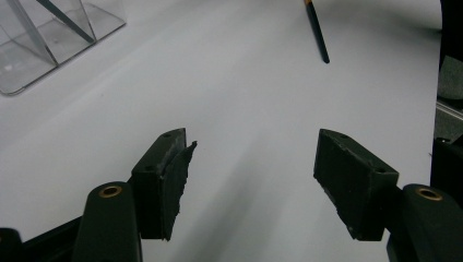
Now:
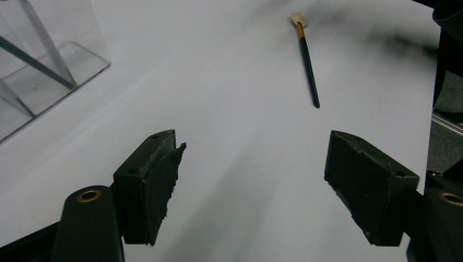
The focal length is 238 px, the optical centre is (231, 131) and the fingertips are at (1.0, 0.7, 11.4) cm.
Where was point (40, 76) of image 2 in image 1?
[63, 31]
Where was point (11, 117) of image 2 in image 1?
[36, 65]
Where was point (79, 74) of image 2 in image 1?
[98, 29]
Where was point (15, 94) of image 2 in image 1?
[45, 42]
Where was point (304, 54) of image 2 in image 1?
[311, 16]
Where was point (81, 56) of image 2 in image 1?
[98, 15]
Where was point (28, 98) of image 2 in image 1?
[53, 48]
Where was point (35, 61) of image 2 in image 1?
[62, 14]
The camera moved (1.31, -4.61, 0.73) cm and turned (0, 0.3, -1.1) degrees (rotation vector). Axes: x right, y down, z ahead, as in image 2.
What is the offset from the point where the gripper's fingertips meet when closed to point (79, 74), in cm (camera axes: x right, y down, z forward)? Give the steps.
Match in image 1: (98, 29)
Lens distortion: small
Without the rotation = (98, 29) rotated by (0, -0.3, 1.1) degrees = (98, 26)
Parallax in y = 26 - 74 = -48 px
Pixels from centre = 26 - 131 = -105 px
Depth = (focal length × move down - pixels from centre × move ahead) / parallax = (238 × (-4.61) - (-105) × 0.73) / (-48) = (-1097.18 - (-76.65)) / (-48) = -1020.53 / (-48) = 21.3 cm
Right of the camera ≈ -13.8 cm
Down from the camera ≈ -5.1 cm
Offset = (right, down, depth) - fingertips = (-13.8, -5.1, 21.3) - (1.0, 0.7, 11.4) = (-14.8, -5.8, 9.9) cm
Between the fingers? no
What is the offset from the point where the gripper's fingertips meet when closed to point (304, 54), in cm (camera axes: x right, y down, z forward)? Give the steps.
Match in image 1: (311, 16)
Lens distortion: small
Without the rotation = (311, 16) rotated by (0, -0.3, 1.1) degrees = (312, 18)
Parallax in y = 18 - 54 = -36 px
Pixels from centre = 18 - 131 = -113 px
Depth = (focal length × move down - pixels from centre × move ahead) / parallax = (238 × (-4.61) - (-113) × 0.73) / (-36) = (-1097.18 - (-82.49)) / (-36) = -1014.69 / (-36) = 28.2 cm
Right of the camera = (x - centre x) × depth / focal length = (304 - 231) × 28.2 / 238 = 8.6 cm
Down from the camera = (y - centre y) × depth / focal length = (54 - 131) × 28.2 / 238 = -9.1 cm
Offset = (right, down, depth) - fingertips = (8.6, -9.1, 28.2) - (1.0, 0.7, 11.4) = (7.6, -9.8, 16.8) cm
Between the fingers? no
